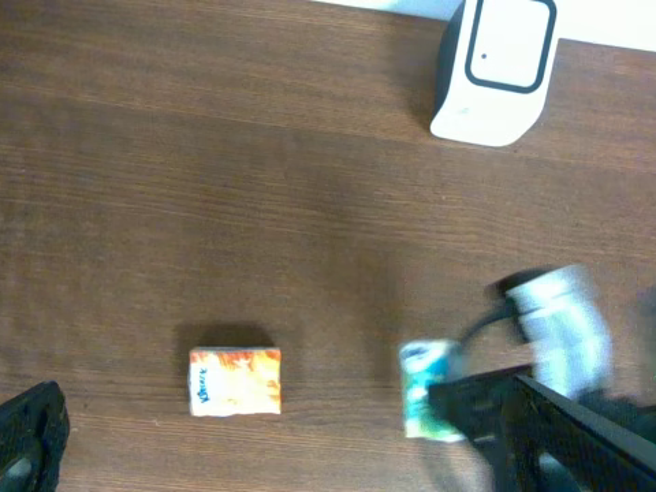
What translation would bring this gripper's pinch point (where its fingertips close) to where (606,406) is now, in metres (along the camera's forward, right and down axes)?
(0.152, 0.156, 0.051)

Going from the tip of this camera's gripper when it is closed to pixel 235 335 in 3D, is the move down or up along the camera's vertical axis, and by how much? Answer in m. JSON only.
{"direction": "down", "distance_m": 0.046}

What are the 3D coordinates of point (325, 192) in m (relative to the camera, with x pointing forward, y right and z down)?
(0.432, -0.003, -0.052)

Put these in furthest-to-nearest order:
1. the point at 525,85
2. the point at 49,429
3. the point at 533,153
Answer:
the point at 533,153
the point at 525,85
the point at 49,429

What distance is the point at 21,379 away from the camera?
13.77 inches

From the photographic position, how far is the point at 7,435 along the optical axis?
7.3 cm

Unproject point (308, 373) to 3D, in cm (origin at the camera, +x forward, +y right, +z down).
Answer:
(39.4, -1.8, 11.4)

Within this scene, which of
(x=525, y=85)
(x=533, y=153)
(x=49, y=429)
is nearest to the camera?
(x=49, y=429)

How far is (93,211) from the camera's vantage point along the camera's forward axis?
1.276 feet

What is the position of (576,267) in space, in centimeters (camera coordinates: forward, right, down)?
(46.3, 24.6, 2.1)

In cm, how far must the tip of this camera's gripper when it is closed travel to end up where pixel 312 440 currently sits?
31.9

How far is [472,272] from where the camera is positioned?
44.2cm

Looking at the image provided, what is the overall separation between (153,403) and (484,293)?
32.0cm

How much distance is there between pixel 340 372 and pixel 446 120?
258 millimetres

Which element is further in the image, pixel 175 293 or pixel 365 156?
pixel 365 156

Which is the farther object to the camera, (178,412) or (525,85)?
(525,85)

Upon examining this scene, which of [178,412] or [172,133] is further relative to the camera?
[172,133]

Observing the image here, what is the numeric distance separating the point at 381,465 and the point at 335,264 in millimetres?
181

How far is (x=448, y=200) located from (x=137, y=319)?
0.32 m

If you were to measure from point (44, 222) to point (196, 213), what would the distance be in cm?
13.6

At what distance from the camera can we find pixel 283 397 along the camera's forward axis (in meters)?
0.39

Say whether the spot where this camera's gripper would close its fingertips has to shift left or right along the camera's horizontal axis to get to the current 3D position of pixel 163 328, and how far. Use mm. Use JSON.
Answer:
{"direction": "left", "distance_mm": 136}

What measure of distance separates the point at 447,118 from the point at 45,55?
39.7cm

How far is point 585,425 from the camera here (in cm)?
7.5

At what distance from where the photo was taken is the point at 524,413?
0.09 meters

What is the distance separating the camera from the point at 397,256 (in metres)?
0.43

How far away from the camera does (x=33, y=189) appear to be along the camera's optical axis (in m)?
0.38
